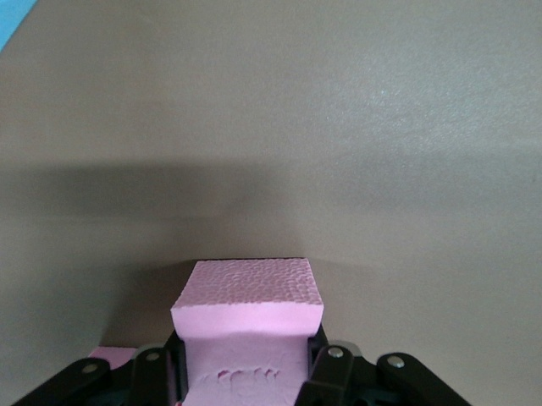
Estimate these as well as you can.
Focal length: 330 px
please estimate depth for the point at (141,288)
The depth is 18.4cm.
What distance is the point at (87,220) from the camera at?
18.2cm or so.
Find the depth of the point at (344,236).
18.1cm.
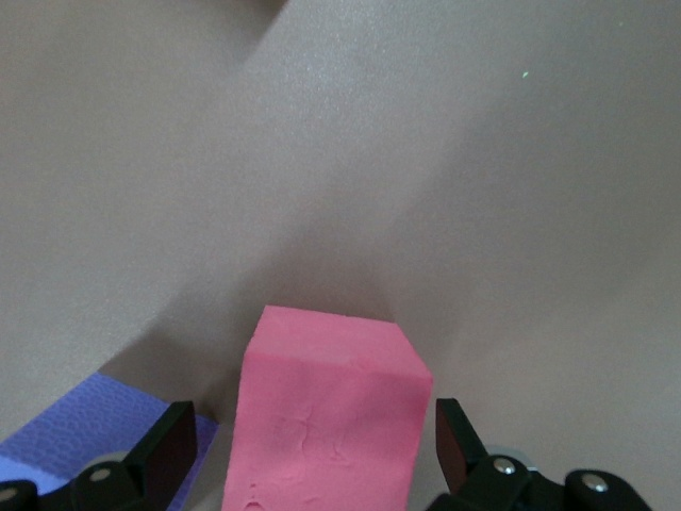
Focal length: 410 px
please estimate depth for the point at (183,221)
The depth is 17.4cm.
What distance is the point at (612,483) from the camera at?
9.4cm or so.
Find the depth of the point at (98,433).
14.9cm.
